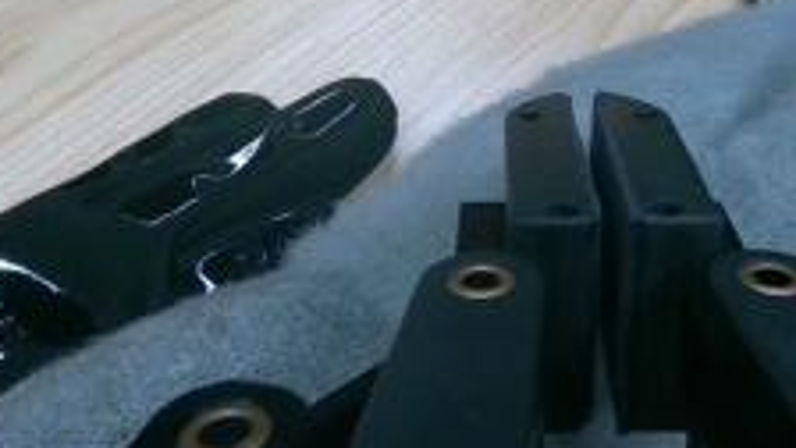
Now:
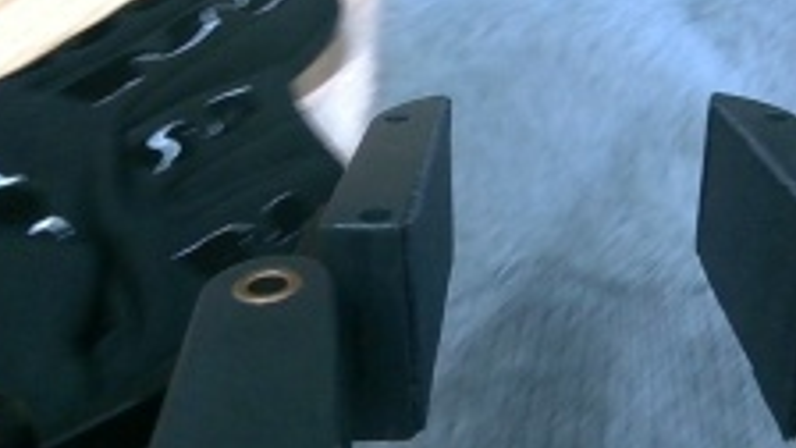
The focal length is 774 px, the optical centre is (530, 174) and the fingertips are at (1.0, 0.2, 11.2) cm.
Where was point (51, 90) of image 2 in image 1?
[109, 204]
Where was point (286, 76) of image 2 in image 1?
[332, 200]
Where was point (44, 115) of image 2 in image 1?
[99, 231]
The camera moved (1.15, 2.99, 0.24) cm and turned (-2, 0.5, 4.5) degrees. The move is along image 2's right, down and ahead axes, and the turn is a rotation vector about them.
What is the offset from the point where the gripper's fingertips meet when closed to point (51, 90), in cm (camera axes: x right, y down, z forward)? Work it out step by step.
Match in image 1: (109, 204)
Lens distortion: small
Without the rotation = (109, 204) rotated by (2, -0.5, -4.5) degrees = (103, 210)
Shift in y = 210 − 90 = 120 px
Pixels from centre = 210 − 174 = 36 px
Depth = (focal length × move down − pixels from centre × move ahead) / shift = (774 × 2.99 − 36 × 0.24) / 120 = (2314.26 − 8.64) / 120 = 2305.62 / 120 = 19.2 cm
Right of the camera = (x − centre x) × depth / focal length = (51 − 530) × 19.2 / 774 = -11.9 cm
Down from the camera = (y − centre y) × depth / focal length = (90 − 174) × 19.2 / 774 = -2.1 cm
From the fingertips = (right, down, depth) − fingertips = (-11.9, -2.1, 19.2) − (1.0, 0.2, 11.2) = (-12.9, -2.3, 8.0) cm
Between the fingers? no
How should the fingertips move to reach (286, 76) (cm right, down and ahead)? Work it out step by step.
Match in image 1: (332, 200)
Lens distortion: small
Without the rotation = (332, 200) rotated by (2, -0.5, -4.5) degrees = (327, 189)
Shift in y = 189 − 76 = 113 px
Pixels from centre = 189 − 174 = 15 px
Depth = (focal length × move down − pixels from centre × move ahead) / shift = (774 × 2.99 − 15 × 0.24) / 113 = (2314.26 − 3.6) / 113 = 2310.66 / 113 = 20.4 cm
Right of the camera = (x − centre x) × depth / focal length = (286 − 530) × 20.4 / 774 = -6.4 cm
Down from the camera = (y − centre y) × depth / focal length = (76 − 174) × 20.4 / 774 = -2.6 cm
From the fingertips = (right, down, depth) − fingertips = (-6.4, -2.6, 20.4) − (1.0, 0.2, 11.2) = (-7.4, -2.8, 9.2) cm
Between the fingers? no
